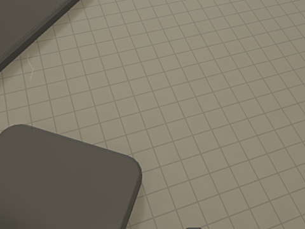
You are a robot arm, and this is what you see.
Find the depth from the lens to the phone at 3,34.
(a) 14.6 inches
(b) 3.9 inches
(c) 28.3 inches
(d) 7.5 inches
(d)
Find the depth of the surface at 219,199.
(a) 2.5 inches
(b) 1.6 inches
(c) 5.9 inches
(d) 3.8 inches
(c)
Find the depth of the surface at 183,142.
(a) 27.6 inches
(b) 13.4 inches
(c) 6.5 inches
(c)
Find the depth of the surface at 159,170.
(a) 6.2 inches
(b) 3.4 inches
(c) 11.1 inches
(a)
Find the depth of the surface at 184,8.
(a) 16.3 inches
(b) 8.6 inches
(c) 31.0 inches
(b)
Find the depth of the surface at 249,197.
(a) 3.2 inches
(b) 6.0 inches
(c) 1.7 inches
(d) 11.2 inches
(b)
